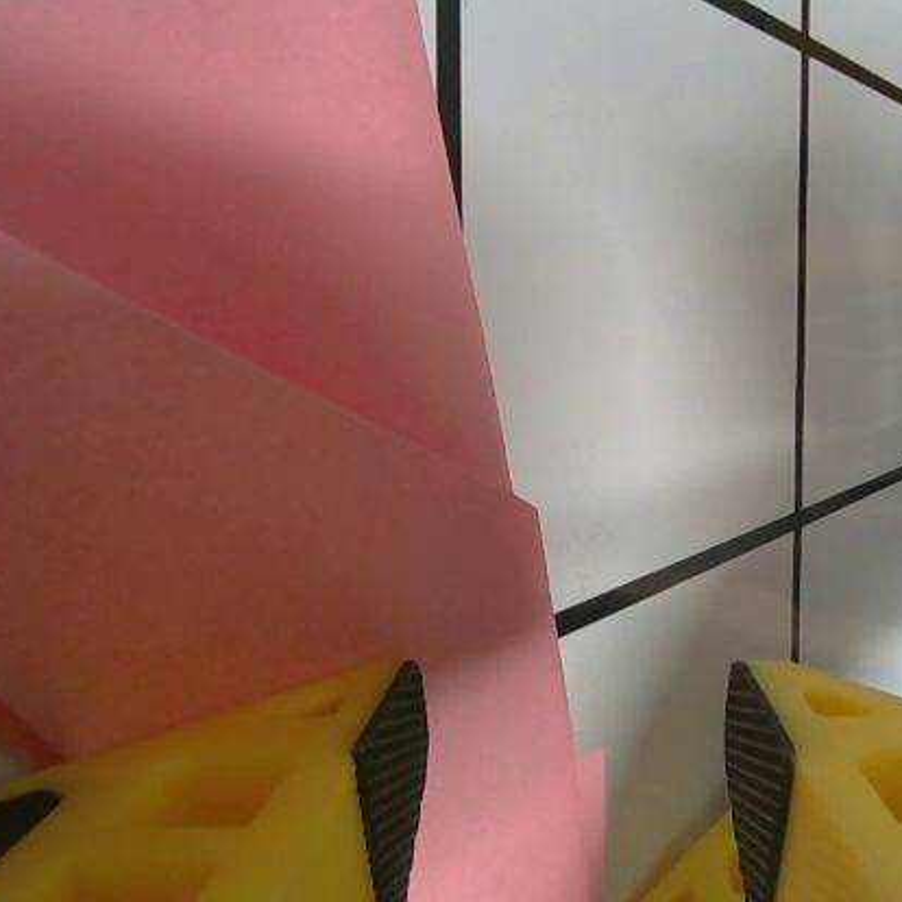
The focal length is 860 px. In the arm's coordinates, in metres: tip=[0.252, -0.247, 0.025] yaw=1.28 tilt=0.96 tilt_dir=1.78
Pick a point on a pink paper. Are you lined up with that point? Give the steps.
Pink paper: at (133, 526)
Going straight down, the gripper lands at: (473, 664)
Error right in the picture: about -0.039 m
Error up in the picture: about 0.024 m
Picture right, in the arm's axes = (cos(yaw), sin(yaw)) = (cos(1.28), sin(1.28)) = (0.287, 0.958)
Picture up, in the arm's axes = (-sin(yaw), cos(yaw)) = (-0.958, 0.287)
Move = error right * picture right + error up * picture up = -0.039 * (0.287, 0.958) + 0.024 * (-0.958, 0.287) = (-0.034, -0.030) m
Target = tip + move = (0.252, -0.247) + (-0.034, -0.030) = (0.218, -0.277) m
Length of the move = sqrt((-0.034)^2 + (-0.030)^2) = 0.045 m
Lined up (within 0.02 m)? 0.045 >= 0.02, so no
